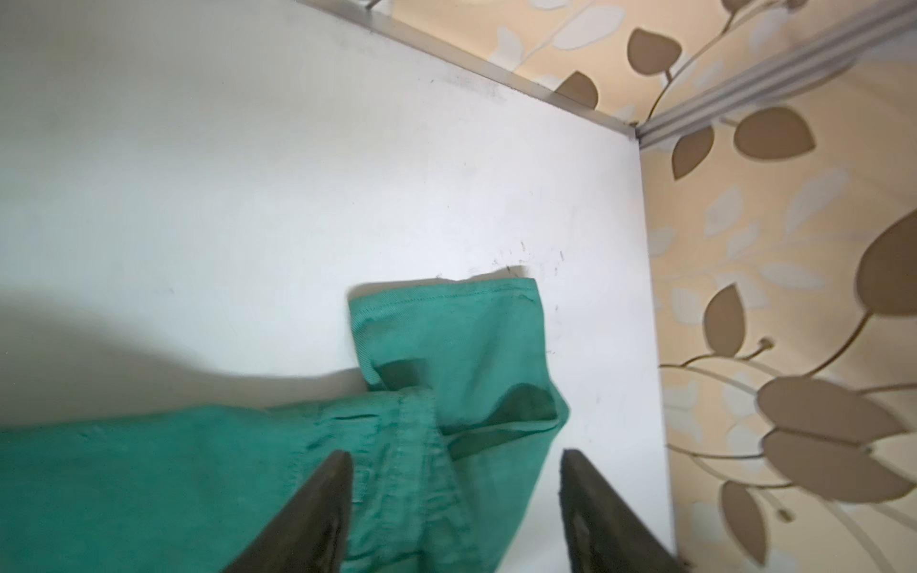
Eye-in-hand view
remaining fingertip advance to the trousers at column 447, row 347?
Around 19.2 centimetres
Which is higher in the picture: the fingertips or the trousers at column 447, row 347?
The trousers at column 447, row 347
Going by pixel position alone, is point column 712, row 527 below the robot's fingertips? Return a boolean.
True
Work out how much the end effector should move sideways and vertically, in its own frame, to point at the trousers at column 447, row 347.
0.7 centimetres left, 10.2 centimetres down
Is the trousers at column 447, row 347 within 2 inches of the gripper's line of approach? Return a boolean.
False
